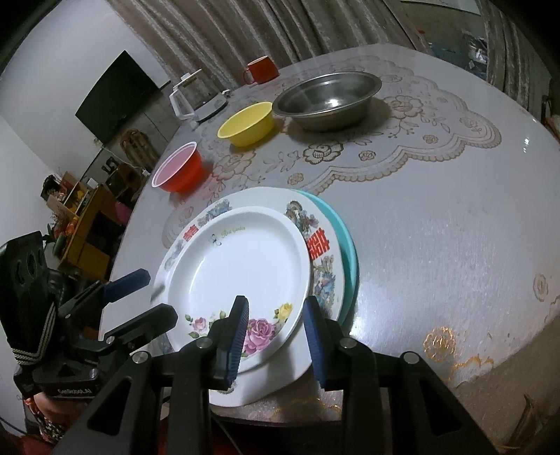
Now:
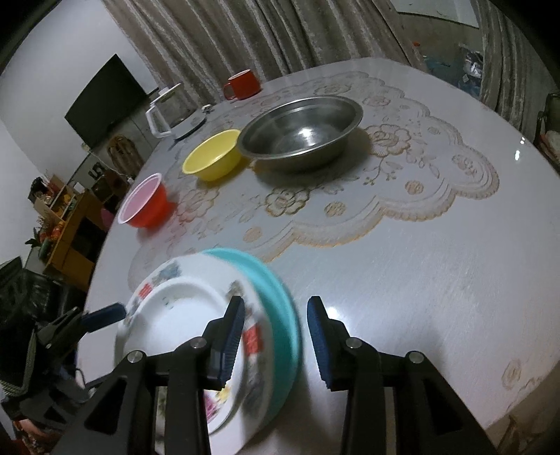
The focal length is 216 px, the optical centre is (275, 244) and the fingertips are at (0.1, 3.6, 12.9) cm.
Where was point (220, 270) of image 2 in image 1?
[276, 197]
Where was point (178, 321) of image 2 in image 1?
[229, 253]
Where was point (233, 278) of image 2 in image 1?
[290, 200]
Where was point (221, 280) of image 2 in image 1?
[278, 204]
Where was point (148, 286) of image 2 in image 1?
[194, 227]
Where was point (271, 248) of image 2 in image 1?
[315, 186]
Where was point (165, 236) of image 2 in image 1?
[202, 195]
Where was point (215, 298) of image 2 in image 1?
[275, 217]
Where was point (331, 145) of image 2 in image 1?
[358, 106]
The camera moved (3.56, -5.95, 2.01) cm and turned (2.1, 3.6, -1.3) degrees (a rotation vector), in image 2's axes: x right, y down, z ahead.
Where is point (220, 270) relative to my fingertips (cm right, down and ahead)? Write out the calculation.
In image 1: (276, 197)
Lens distortion: small
Corrected for the turn = (276, 197) rotated by (-2.1, -3.6, 1.3) degrees = (263, 205)
Shift in y = 205 - 270 = -65 px
Pixels from centre = 205 - 244 = -39 px
Depth = (focal length * move down - pixels from centre * move ahead) / shift = (216 * (-5.95) - (-39) * 2.01) / (-65) = (-1285.2 - (-78.39)) / (-65) = -1206.81 / (-65) = 18.6 cm
Right of the camera: about -4.9 cm
Down from the camera: about 2.2 cm
Offset = (right, down, depth) - fingertips = (-4.9, 2.2, 18.6) - (0.1, 3.6, 12.9) = (-5.0, -1.4, 5.7) cm
If I closed now, would that point be between the fingertips? no
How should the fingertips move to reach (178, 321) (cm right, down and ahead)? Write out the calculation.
In image 1: (229, 253)
Lens distortion: too large to triangulate
Depth: about 19.1 cm
Right of the camera: about -9.7 cm
Down from the camera: about 7.6 cm
Offset = (right, down, depth) - fingertips = (-9.7, 7.6, 19.1) - (0.1, 3.6, 12.9) = (-9.8, 4.0, 6.2) cm
If I closed now, would that point be between the fingertips? no
